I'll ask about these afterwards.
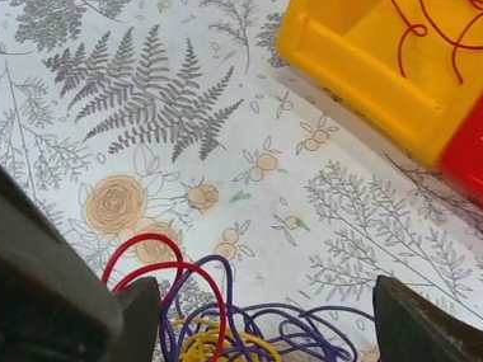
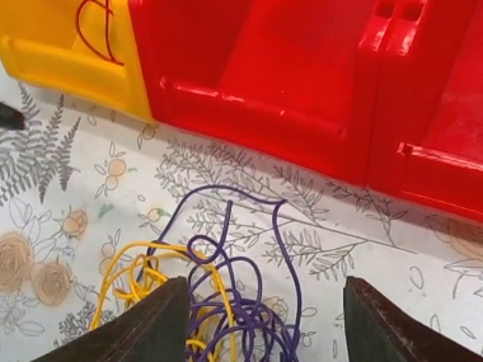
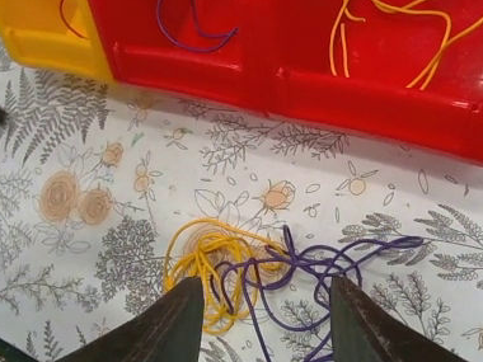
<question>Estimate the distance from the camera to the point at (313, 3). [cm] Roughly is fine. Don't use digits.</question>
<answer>twenty-six centimetres</answer>
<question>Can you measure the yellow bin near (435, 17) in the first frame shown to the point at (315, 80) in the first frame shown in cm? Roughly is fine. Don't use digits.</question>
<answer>ten centimetres</answer>
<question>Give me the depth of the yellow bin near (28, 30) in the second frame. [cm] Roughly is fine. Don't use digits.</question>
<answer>thirty-two centimetres</answer>
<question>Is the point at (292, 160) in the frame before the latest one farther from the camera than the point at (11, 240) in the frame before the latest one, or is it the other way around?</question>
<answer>the point at (11, 240) in the frame before the latest one</answer>
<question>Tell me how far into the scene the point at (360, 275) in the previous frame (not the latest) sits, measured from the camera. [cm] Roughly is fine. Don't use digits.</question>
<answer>twenty-four centimetres</answer>
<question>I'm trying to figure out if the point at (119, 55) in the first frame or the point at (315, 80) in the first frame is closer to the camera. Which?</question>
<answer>the point at (315, 80) in the first frame</answer>
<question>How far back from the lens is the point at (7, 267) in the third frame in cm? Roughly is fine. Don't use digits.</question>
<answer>thirty-nine centimetres</answer>
